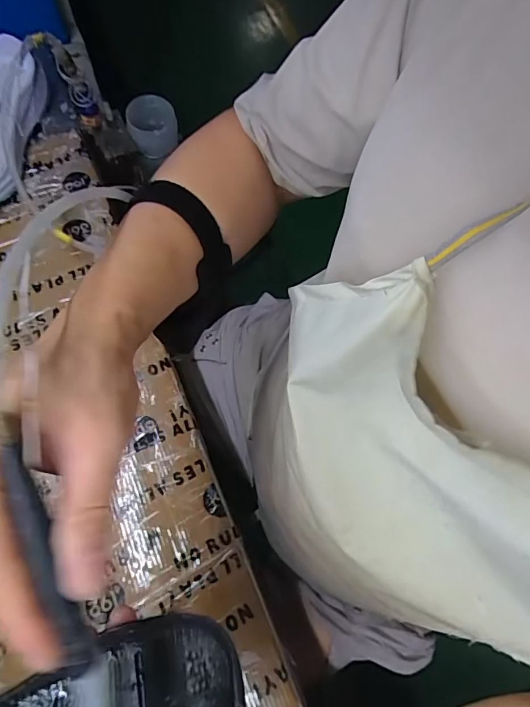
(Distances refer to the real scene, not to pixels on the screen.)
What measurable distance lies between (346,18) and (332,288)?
0.154 meters

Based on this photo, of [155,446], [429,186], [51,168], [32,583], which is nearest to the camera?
[32,583]

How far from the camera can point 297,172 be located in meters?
0.320

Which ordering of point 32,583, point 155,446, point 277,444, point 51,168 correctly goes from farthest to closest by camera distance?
point 51,168 → point 155,446 → point 277,444 → point 32,583

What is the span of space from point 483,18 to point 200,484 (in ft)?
1.323

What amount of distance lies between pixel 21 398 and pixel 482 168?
0.217 metres

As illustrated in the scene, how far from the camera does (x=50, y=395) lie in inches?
7.19

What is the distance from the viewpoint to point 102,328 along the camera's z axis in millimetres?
221

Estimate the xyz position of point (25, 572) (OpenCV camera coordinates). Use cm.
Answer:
(-9.0, 8.2, 16.7)

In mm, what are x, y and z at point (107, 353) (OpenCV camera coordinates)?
(-76, 0, 215)

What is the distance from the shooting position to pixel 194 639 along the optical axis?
0.815 ft

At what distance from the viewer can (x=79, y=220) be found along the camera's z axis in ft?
1.806

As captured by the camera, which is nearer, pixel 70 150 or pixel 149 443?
pixel 149 443

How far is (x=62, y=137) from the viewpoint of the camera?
0.615 meters

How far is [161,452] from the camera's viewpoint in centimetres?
45.0

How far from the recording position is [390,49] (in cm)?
22.4

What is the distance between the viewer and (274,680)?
1.273ft

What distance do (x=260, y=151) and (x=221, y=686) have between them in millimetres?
336

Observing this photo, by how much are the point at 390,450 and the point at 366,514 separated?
0.044 metres

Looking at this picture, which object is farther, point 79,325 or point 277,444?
point 277,444

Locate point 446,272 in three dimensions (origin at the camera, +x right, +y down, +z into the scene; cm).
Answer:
(8.3, -3.7, 20.3)

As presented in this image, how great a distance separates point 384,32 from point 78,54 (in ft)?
2.399

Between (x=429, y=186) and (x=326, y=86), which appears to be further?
(x=326, y=86)
